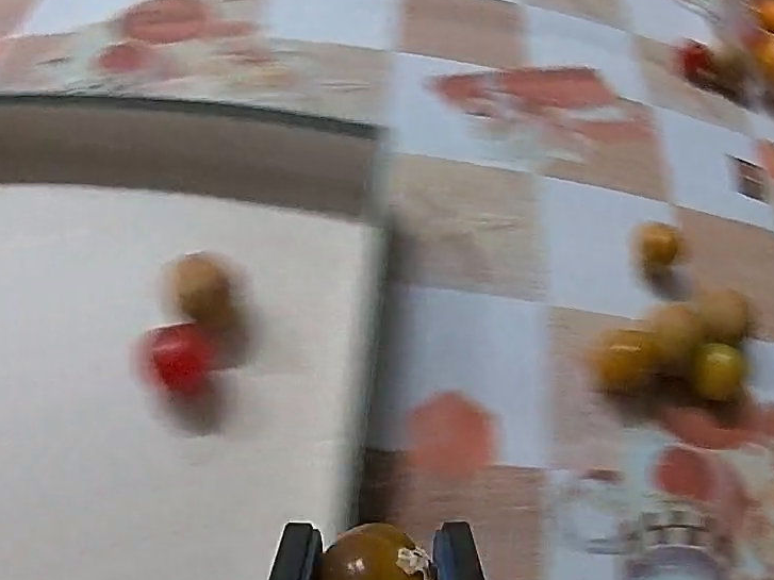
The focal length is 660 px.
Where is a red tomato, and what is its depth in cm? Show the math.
Position in the image: (179, 350)
Opposite edges: (179, 324), (179, 396)
Size in pixels = 396 - 324 = 72 px
Real size: about 2.2 cm
Distance from the camera = focal length * real size / size in pixels = 660 * 2.2 / 72 = 20.2 cm
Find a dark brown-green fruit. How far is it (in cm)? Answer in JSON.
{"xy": [374, 576], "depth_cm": 11.0}
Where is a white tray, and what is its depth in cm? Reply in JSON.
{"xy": [79, 528], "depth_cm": 18.7}
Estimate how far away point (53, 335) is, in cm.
21.0
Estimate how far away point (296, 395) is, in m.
0.214
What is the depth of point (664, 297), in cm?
25.1
